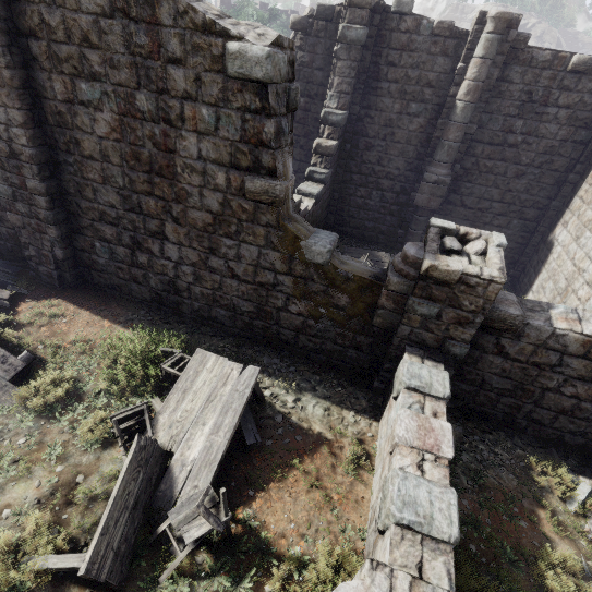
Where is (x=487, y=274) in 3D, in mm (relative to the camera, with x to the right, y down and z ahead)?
(3195, -348, 5794)

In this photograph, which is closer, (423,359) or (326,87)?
(423,359)

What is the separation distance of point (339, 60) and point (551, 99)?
7.18 m

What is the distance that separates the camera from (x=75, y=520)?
4.73m

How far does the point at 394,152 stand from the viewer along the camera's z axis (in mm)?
14164

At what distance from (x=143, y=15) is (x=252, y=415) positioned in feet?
22.6

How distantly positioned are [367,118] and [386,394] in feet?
36.4

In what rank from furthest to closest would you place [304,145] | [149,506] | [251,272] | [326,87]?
[304,145], [326,87], [251,272], [149,506]

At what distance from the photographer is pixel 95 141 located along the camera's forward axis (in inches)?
282

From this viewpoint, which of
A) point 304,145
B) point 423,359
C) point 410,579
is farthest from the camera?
point 304,145

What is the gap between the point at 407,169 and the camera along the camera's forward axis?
564 inches

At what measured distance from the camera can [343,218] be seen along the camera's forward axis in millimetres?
16168

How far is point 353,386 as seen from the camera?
791 centimetres

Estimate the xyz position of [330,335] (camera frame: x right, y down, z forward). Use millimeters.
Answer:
(792, 907, 7842)

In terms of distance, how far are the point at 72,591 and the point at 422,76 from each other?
1593 centimetres

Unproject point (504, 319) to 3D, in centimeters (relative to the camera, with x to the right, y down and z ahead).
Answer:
(380, 45, 631)

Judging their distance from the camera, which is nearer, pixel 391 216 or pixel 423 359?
pixel 423 359

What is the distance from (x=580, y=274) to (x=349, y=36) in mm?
10389

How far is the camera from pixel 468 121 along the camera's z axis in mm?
12533

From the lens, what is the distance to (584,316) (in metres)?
6.28

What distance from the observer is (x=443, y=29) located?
38.9 ft

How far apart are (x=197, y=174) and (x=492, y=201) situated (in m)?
12.0

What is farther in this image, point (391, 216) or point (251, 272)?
point (391, 216)
